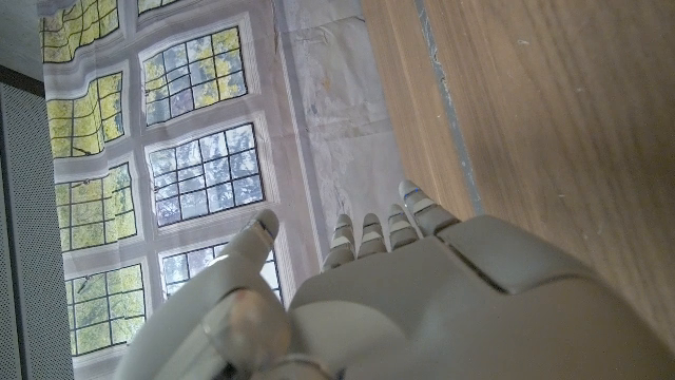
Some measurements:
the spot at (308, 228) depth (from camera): 49 cm.
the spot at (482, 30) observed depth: 17 cm.
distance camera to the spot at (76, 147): 63 cm.
